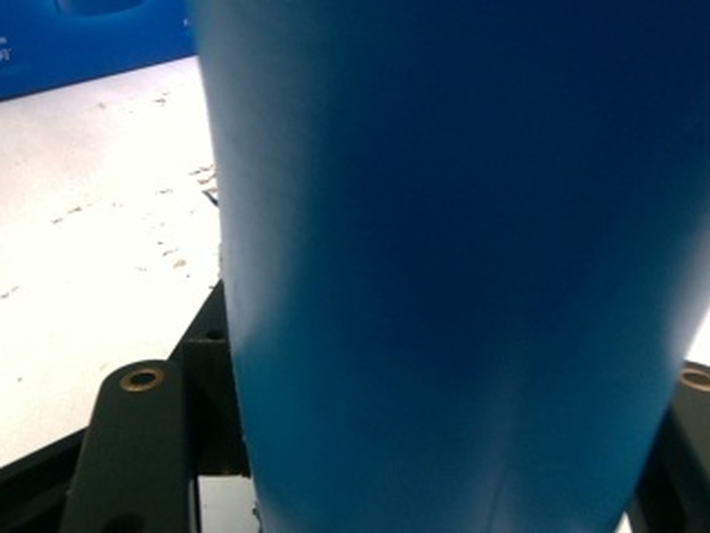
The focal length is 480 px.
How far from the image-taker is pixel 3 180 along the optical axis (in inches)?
10.16

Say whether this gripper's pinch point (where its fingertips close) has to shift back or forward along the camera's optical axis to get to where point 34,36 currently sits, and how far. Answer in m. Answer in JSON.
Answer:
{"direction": "forward", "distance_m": 0.226}

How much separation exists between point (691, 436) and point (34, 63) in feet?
1.42

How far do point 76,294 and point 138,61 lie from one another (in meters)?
0.28

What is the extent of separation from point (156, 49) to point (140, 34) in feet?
0.06

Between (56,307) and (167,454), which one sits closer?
(167,454)

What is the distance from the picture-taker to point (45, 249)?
0.21 m

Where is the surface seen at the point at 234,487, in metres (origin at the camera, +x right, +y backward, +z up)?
(-0.031, -0.124, -0.057)

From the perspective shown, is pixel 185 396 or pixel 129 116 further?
pixel 129 116

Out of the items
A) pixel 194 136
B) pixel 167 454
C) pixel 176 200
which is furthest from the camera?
pixel 194 136

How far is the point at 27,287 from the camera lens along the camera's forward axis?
0.633ft

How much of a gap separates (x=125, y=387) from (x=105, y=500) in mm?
23

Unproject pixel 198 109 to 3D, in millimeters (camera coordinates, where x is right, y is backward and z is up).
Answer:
(-110, -336, 110)

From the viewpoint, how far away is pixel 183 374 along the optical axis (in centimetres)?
7.8

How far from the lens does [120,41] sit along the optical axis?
1.245 ft

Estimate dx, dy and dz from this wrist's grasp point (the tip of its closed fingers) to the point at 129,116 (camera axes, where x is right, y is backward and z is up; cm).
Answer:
(-16.0, -21.3, 10.9)

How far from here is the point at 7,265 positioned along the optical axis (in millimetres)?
204

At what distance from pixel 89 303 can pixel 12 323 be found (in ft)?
0.09

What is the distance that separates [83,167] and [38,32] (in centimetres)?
15.1

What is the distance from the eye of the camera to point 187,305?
7.38 inches

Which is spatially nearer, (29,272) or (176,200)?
(29,272)

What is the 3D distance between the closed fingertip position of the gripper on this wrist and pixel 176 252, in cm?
13.2

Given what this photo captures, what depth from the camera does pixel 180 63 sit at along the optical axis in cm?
41.4

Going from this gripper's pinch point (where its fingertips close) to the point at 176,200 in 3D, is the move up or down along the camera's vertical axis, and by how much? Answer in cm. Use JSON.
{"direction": "up", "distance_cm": 4.0}

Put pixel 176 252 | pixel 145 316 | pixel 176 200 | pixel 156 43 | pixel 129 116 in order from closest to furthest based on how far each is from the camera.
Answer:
1. pixel 145 316
2. pixel 176 252
3. pixel 176 200
4. pixel 129 116
5. pixel 156 43

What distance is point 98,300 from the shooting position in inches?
7.40

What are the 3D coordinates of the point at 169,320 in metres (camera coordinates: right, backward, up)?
(-0.071, -0.181, -0.021)
